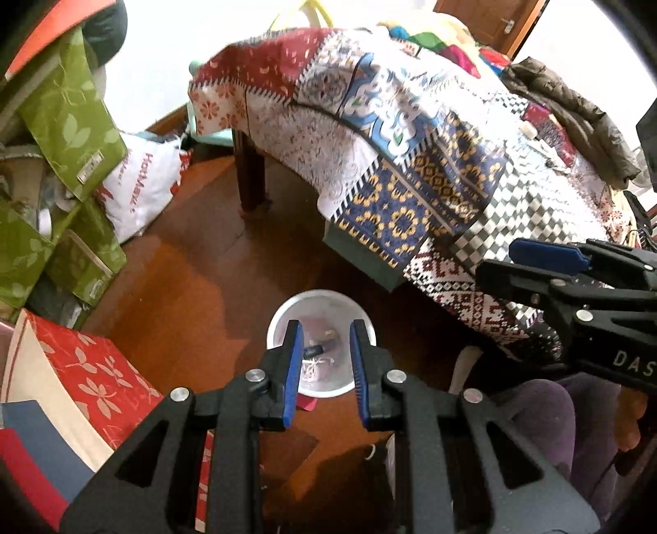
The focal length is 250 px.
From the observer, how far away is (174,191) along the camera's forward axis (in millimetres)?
667

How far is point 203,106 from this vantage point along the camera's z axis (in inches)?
13.44

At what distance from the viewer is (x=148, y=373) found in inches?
18.42

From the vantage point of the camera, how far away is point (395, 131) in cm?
26.6

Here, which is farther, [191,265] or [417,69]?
[191,265]

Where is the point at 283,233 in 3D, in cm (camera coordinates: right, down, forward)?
(-12.6, -8.7, 69.0)

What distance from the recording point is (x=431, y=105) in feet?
0.841

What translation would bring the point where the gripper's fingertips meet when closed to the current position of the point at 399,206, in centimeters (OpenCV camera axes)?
(9.1, -11.1, 18.2)

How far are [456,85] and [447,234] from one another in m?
0.366

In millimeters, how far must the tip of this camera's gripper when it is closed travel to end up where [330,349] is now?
447

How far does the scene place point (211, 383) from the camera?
50.2 cm

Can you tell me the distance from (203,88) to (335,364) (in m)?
0.614

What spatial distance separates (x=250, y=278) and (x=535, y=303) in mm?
610

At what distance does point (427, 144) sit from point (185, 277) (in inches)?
24.31

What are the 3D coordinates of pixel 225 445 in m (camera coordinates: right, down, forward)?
(-0.025, 0.044, 0.046)

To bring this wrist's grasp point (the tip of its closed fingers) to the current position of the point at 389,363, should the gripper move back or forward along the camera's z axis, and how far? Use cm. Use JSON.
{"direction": "back", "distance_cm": 4.1}

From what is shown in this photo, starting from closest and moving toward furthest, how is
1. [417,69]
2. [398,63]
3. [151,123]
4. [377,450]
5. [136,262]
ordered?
[398,63] < [417,69] < [377,450] < [136,262] < [151,123]

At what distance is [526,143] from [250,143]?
0.570m

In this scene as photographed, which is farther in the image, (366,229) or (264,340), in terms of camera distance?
(264,340)

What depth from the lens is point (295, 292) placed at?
63.2cm

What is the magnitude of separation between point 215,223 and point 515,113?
36.03 inches

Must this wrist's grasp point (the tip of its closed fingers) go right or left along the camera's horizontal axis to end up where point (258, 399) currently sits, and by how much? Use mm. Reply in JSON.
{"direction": "left", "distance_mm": 22}

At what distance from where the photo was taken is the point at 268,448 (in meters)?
0.466

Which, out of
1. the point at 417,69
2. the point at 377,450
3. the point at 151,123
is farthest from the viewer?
the point at 151,123

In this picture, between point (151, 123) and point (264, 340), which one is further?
point (151, 123)

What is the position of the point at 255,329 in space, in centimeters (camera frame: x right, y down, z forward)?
(-17.7, 15.5, 57.5)

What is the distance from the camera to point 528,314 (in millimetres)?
302
